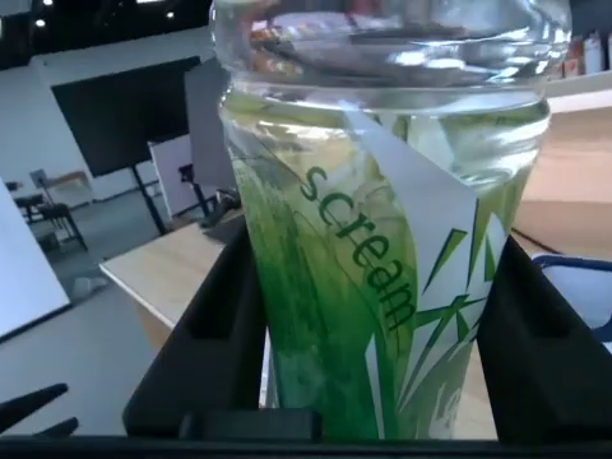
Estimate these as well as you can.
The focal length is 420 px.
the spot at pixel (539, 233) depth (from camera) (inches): 23
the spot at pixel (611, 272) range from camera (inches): 13
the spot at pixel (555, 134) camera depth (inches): 23
